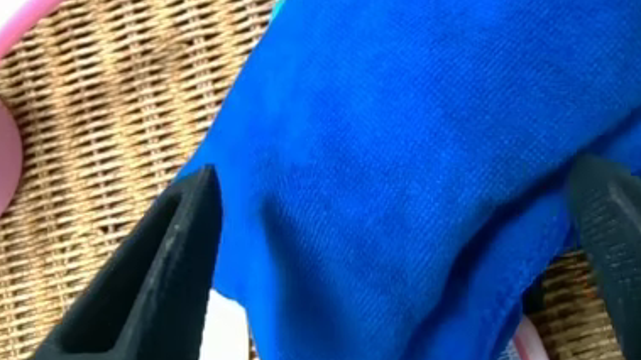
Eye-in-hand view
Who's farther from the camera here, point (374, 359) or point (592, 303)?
point (592, 303)
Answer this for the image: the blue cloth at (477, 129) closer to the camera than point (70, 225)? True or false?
true
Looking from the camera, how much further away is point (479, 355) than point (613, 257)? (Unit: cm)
3.8 cm
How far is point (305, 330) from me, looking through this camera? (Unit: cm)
13.1 cm
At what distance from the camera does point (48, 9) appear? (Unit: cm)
21.0 cm
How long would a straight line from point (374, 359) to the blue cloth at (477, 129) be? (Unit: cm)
5.8 cm
